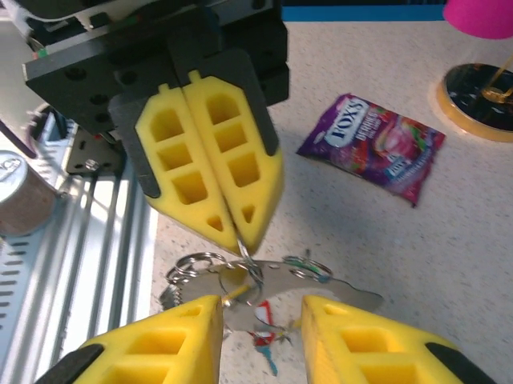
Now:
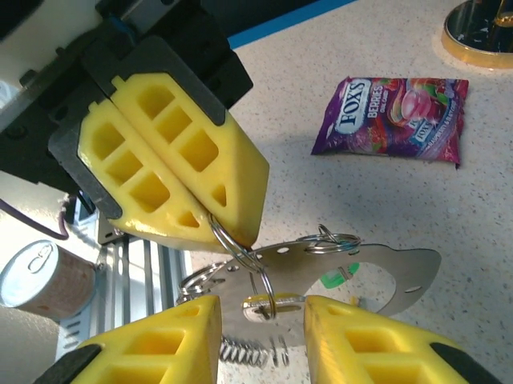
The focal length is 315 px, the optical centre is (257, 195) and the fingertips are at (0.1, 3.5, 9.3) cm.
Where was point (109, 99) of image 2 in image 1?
[181, 88]
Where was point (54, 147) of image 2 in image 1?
[114, 110]
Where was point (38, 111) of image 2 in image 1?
[105, 63]
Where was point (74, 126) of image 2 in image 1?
[140, 99]
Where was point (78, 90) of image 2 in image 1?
[152, 62]
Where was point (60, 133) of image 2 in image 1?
[124, 98]
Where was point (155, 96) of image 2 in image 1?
[222, 102]
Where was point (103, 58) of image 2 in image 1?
[189, 47]
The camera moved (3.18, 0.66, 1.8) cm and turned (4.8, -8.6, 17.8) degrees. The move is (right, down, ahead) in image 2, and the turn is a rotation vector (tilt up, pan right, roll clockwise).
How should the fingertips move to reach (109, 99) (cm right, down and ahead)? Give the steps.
Same point in image 1: (181, 88)
Lens distortion: small
Without the rotation = (181, 88) rotated by (-4.8, 8.6, -17.8) degrees = (207, 139)
Parallax in x = 207 − 109 = 98 px
Pixels from centre = 207 − 257 = -50 px
Depth = (focal length × move right − pixels from centre × move ahead) ÷ parallax = (315 × 3.18 − (-50) × 1.8) ÷ 98 = (1001.7 − (-90)) ÷ 98 = 1091.7 ÷ 98 = 11.1 cm
Right of the camera = (x − centre x) × depth ÷ focal length = (109 − 257) × 11.1 ÷ 315 = -5.2 cm
Down from the camera = (y − centre y) × depth ÷ focal length = (99 − 195) × 11.1 ÷ 315 = -3.4 cm
Offset = (right, down, depth) − fingertips = (-5.2, -3.4, 11.1) − (0.1, 3.5, 9.3) = (-5.3, -6.9, 1.8) cm
If I closed now, would that point be between the fingertips? no
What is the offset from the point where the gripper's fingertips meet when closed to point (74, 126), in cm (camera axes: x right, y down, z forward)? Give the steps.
Same point in image 1: (140, 99)
Lens distortion: small
Without the rotation = (140, 99) rotated by (-4.8, 8.6, -17.8) degrees = (174, 161)
Parallax in x = 174 − 74 = 100 px
Pixels from centre = 174 − 257 = -83 px
Depth = (focal length × move right − pixels from centre × move ahead) ÷ parallax = (315 × 3.18 − (-83) × 1.8) ÷ 100 = (1001.7 − (-149.4)) ÷ 100 = 1151.1 ÷ 100 = 11.5 cm
Right of the camera = (x − centre x) × depth ÷ focal length = (74 − 257) × 11.5 ÷ 315 = -6.7 cm
Down from the camera = (y − centre y) × depth ÷ focal length = (126 − 195) × 11.5 ÷ 315 = -2.5 cm
Offset = (right, down, depth) − fingertips = (-6.7, -2.5, 11.5) − (0.1, 3.5, 9.3) = (-6.8, -6.0, 2.2) cm
If I closed now, would that point be between the fingertips? no
